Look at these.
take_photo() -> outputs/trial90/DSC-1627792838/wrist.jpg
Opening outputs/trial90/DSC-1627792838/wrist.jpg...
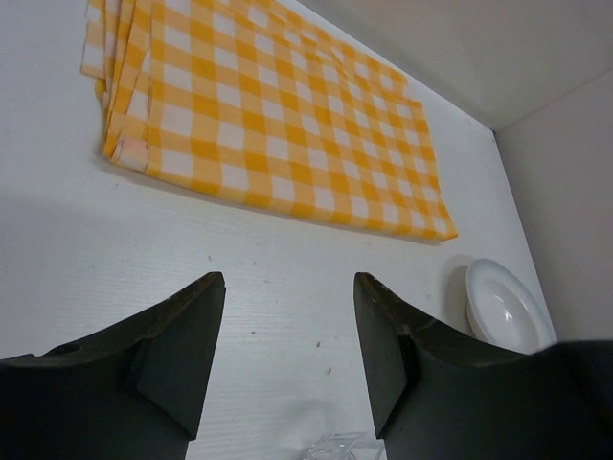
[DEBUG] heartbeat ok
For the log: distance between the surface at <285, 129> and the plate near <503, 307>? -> Roughly 413 mm in a straight line.
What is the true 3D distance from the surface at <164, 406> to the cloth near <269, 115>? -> Estimated: 358 mm.
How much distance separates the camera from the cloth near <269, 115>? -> 400 mm.
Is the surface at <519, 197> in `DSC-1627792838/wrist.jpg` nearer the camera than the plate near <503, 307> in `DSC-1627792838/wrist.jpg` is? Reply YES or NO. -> NO
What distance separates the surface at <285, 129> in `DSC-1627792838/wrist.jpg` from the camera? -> Maybe 407 mm.
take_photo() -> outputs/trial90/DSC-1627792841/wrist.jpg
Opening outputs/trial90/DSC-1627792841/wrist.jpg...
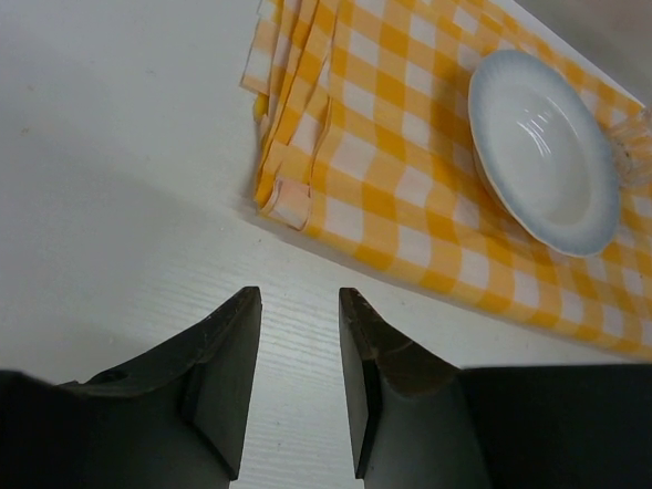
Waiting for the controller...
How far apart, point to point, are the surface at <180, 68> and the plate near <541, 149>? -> About 307 mm, straight-line.
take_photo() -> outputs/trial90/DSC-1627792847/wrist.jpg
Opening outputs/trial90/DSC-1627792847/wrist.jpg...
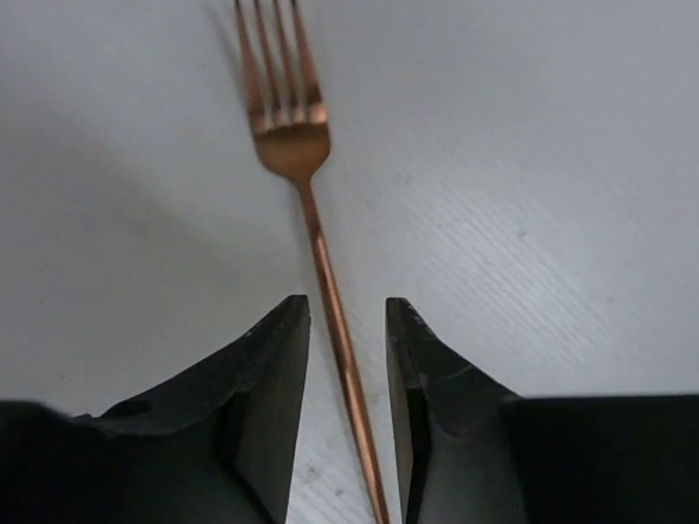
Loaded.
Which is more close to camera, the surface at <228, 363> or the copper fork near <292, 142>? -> The surface at <228, 363>, by the look of it.
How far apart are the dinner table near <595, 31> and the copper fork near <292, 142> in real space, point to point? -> About 125 mm apart.
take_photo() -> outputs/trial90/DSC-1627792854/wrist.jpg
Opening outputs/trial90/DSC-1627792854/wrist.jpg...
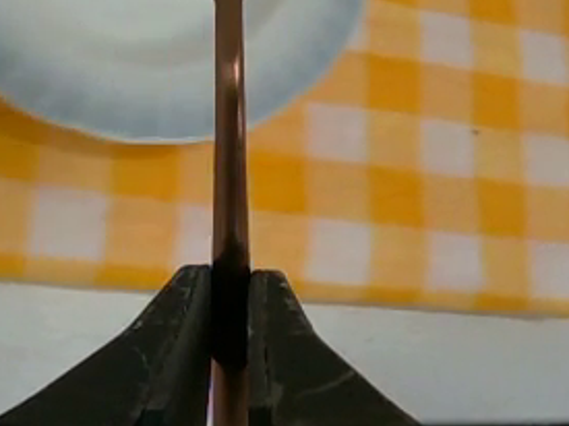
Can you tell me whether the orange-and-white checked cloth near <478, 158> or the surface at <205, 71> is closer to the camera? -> I'd say the surface at <205, 71>.
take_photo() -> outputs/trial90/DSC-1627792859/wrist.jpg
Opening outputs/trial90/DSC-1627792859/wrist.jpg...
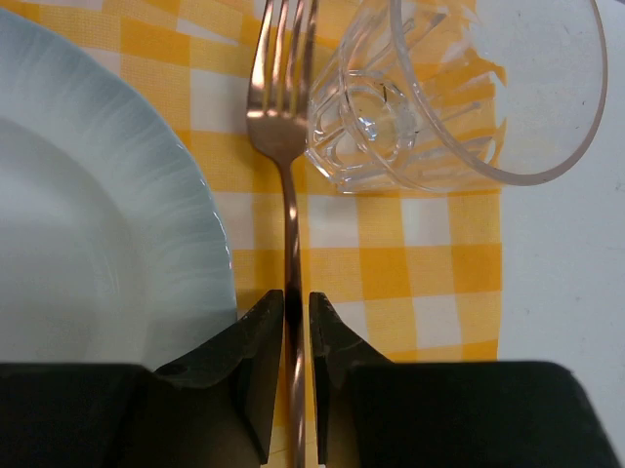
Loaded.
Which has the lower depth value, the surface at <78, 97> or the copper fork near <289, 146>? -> the surface at <78, 97>
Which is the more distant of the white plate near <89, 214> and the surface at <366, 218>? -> The surface at <366, 218> lies farther out.
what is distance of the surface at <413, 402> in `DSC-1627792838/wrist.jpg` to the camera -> That's 74 mm.
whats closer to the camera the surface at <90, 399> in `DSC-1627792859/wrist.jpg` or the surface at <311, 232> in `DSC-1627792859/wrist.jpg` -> The surface at <90, 399> in `DSC-1627792859/wrist.jpg`.
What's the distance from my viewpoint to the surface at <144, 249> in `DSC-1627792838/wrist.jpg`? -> Its depth is about 289 mm.
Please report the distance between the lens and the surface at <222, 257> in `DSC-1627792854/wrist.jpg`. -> Maybe 132 mm.
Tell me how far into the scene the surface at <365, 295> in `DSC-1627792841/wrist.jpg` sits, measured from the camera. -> Approximately 275 mm.
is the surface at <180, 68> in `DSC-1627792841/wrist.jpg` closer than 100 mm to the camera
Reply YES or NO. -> NO
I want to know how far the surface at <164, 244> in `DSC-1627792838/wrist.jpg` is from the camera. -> It's roughly 300 mm from the lens.
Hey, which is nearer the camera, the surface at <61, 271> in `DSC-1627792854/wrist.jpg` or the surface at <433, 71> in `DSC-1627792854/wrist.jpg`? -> It's the surface at <61, 271> in `DSC-1627792854/wrist.jpg`.
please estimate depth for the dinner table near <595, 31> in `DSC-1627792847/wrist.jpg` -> The dinner table near <595, 31> in `DSC-1627792847/wrist.jpg` sits about 202 mm away.
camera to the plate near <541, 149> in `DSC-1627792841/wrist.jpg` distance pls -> 385 mm or so.
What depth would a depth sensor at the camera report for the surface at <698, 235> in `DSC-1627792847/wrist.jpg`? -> It's about 217 mm away.
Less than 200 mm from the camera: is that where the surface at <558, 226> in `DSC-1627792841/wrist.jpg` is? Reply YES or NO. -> NO
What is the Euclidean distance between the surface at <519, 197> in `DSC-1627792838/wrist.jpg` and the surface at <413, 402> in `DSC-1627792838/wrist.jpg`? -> Estimated: 884 mm.
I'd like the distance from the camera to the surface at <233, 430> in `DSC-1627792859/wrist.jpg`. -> It's 70 mm away.
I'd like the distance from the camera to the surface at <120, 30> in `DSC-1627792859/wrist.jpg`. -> About 138 mm from the camera.
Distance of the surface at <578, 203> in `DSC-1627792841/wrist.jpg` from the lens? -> The surface at <578, 203> in `DSC-1627792841/wrist.jpg` sits about 371 mm away.
